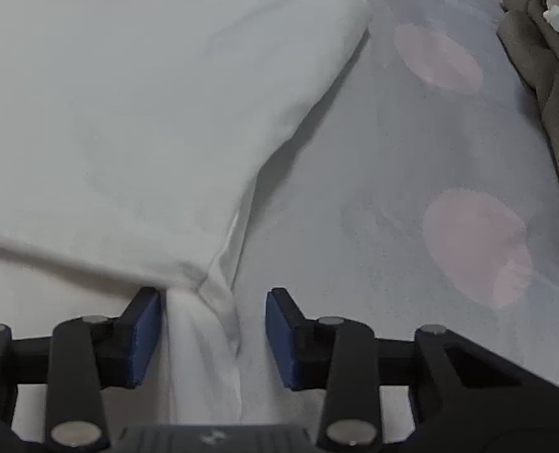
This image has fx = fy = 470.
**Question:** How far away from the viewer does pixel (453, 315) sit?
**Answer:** 19.8 centimetres

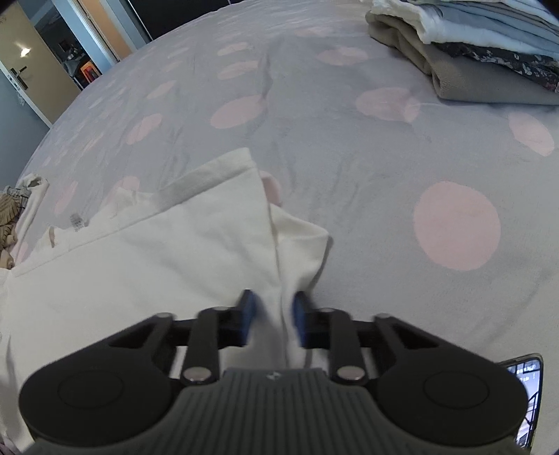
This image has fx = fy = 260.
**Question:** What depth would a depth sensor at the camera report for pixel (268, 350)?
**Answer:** 12.8 centimetres

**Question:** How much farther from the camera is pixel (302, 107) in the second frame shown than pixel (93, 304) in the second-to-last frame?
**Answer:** 10.1 centimetres

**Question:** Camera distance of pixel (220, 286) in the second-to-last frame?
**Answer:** 15.0 centimetres

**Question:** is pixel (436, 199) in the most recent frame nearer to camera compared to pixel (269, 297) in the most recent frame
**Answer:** No

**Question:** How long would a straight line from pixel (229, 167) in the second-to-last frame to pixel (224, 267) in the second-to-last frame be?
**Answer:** 4.6 centimetres

